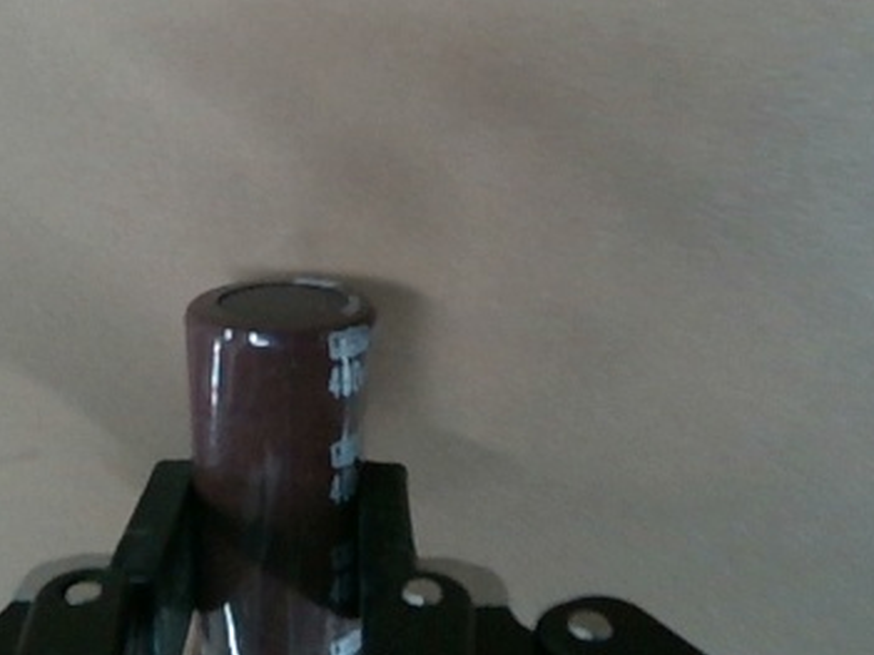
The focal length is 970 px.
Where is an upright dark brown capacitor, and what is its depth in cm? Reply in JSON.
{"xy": [277, 476], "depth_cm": 14.2}
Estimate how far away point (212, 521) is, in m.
0.147
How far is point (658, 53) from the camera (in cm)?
14.9
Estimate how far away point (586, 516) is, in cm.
17.6
